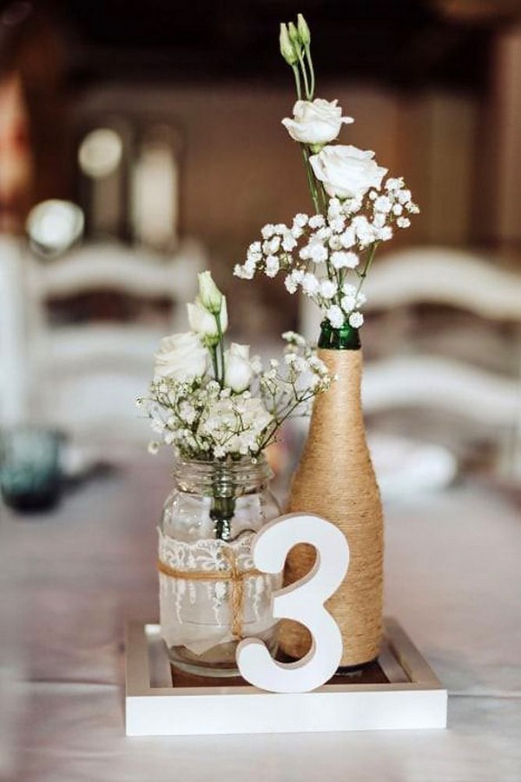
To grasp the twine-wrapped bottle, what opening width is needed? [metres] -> Approx. 0.08 metres.
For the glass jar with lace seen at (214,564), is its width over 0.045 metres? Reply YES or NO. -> YES.
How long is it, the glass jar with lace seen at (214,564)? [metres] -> Approx. 0.18 metres.
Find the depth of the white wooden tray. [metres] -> Approx. 1.35 metres.
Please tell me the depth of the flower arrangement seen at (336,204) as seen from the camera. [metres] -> Approx. 1.35 metres.
